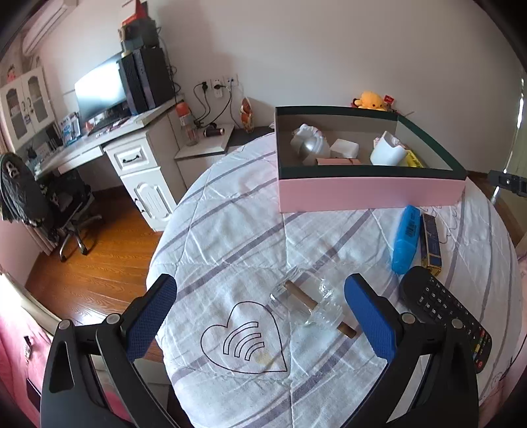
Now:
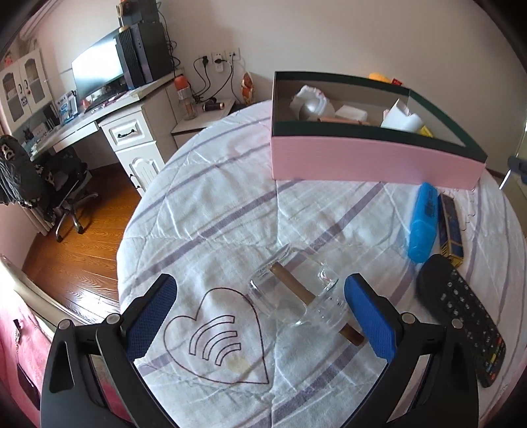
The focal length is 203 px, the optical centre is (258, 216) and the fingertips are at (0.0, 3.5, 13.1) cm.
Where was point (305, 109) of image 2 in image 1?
[304, 147]
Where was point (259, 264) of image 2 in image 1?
[274, 282]
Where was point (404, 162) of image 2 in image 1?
[390, 190]
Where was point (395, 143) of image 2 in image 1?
[381, 177]
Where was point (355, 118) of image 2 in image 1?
[347, 153]
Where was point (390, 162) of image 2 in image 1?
[377, 193]
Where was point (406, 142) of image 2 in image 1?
[392, 175]
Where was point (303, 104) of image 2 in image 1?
[302, 142]
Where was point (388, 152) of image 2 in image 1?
[376, 184]
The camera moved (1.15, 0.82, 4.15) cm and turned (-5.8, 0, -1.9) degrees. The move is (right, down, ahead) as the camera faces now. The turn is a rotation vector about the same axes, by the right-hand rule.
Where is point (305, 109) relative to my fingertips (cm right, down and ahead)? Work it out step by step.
Same point in image 1: (304, 147)
Lens distortion: too large to triangulate
Depth by eye ≈ 20.9 cm
Right of the camera ≈ 5.5 cm
Down from the camera ≈ -12.6 cm
Offset = (right, down, depth) - fingertips = (5.5, -12.6, 20.9) - (0.0, 3.5, 13.1) = (5.5, -16.1, 7.8) cm
Between the fingers? no
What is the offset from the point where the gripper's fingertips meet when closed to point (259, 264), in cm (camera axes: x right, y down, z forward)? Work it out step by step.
Same point in image 1: (274, 282)
Lens distortion: small
Without the rotation = (274, 282) rotated by (5.8, 0, 1.9) degrees = (272, 260)
Parallax in x = 272 - 259 = 13 px
Pixels from centre = 272 - 258 = 14 px
Depth = (focal length * move right - pixels from centre * move ahead) / parallax = (203 * 1.15 - 14 * 4.15) / 13 = (233.45 - 58.1) / 13 = 175.35 / 13 = 13.5 cm
Right of the camera = (x - centre x) * depth / focal length = (259 - 258) * 13.5 / 203 = 0.1 cm
Down from the camera = (y - centre y) * depth / focal length = (264 - 216) * 13.5 / 203 = 3.2 cm
Offset = (right, down, depth) - fingertips = (0.1, 3.2, 13.5) - (0.0, 3.5, 13.1) = (0.1, -0.3, 0.4) cm
Between the fingers? yes
